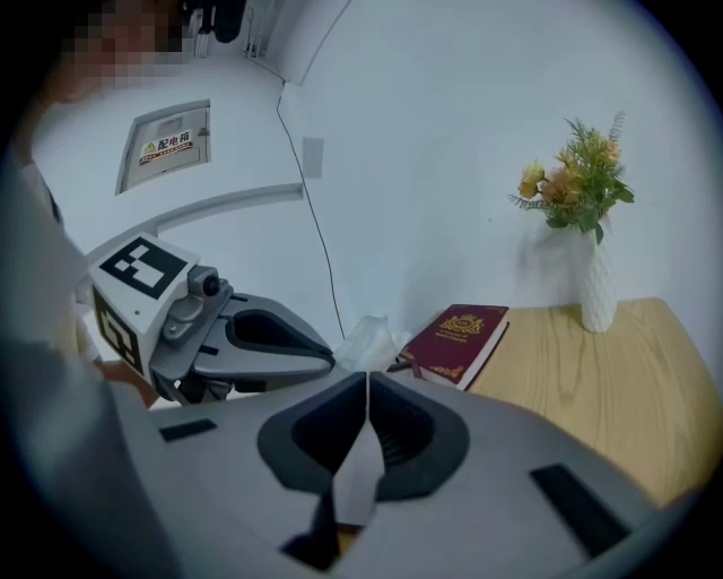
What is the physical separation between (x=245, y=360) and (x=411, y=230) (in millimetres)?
521

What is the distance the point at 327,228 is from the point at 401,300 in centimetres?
50.0

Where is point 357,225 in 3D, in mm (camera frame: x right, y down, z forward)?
(-40, -259, 679)

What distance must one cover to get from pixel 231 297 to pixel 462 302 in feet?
1.716

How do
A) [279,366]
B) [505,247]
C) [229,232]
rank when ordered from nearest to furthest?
[279,366]
[505,247]
[229,232]

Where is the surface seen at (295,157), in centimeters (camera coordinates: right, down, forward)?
(-35.8, -64.9, 68.8)

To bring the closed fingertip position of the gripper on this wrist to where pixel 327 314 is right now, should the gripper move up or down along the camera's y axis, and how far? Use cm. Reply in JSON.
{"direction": "down", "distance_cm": 7.2}

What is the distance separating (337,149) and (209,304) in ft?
2.595

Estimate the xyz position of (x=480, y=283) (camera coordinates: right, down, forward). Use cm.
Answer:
(30.0, -1.3, 40.2)

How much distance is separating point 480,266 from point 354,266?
0.538m

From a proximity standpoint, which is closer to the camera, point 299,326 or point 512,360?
point 299,326

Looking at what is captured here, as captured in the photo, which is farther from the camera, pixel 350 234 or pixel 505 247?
pixel 350 234

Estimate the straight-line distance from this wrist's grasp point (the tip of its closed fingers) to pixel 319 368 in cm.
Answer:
3.4

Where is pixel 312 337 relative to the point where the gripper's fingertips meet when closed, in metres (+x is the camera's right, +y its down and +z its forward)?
(-0.042, -0.009, 0.037)

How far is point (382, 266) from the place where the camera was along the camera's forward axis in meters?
0.653

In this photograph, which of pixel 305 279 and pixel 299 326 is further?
pixel 305 279

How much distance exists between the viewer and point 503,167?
10.38 inches

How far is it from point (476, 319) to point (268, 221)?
2.730 feet

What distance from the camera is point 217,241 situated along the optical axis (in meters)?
0.531

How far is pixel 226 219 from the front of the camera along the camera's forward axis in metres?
0.555

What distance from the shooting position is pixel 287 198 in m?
0.718

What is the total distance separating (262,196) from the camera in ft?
2.130

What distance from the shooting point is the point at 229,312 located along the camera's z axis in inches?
4.80

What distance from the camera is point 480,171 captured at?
0.304 m

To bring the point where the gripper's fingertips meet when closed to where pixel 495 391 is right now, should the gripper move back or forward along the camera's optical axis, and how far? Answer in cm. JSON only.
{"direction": "forward", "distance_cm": 9.4}

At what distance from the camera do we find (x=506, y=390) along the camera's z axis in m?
0.191

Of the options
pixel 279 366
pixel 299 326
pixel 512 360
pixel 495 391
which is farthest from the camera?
pixel 512 360
